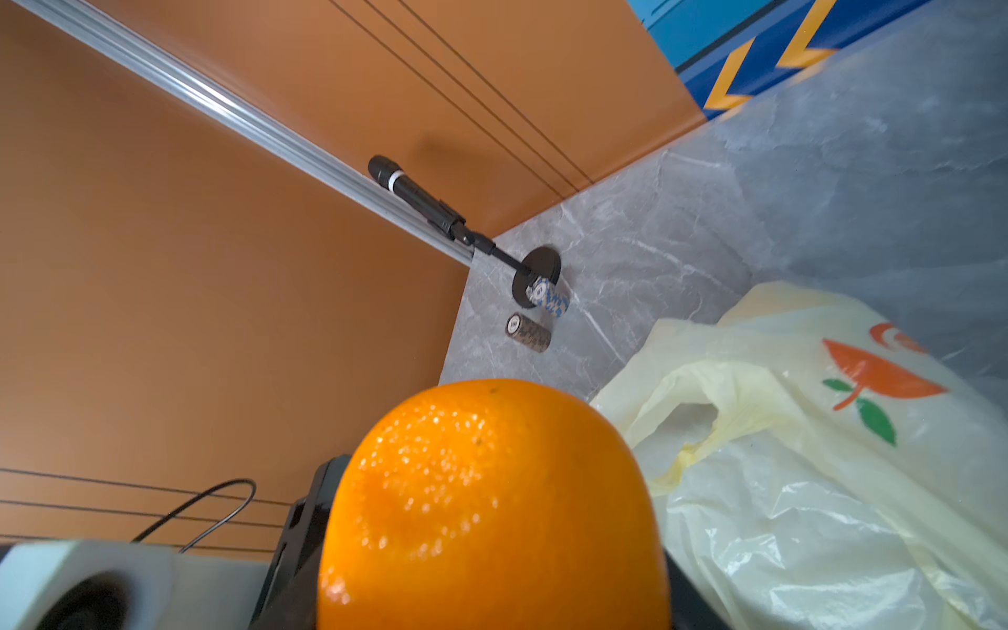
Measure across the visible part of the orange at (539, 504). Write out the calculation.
True span ≈ 6.1 cm
Edge pixels: (333, 504), (651, 504)
Span in the image = 651 - 333 = 318 px
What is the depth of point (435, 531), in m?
0.060
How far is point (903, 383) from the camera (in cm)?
14.9
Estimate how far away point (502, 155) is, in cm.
66.2
